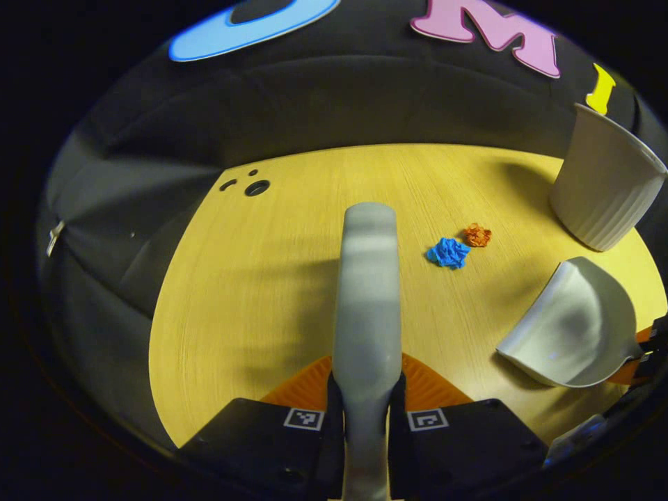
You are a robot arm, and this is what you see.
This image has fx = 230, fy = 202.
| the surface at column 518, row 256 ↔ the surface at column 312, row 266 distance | 11.0 in |
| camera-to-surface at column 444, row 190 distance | 12.8 in |
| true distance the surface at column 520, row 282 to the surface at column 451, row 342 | 5.1 in |
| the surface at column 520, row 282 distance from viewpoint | 8.0 in |
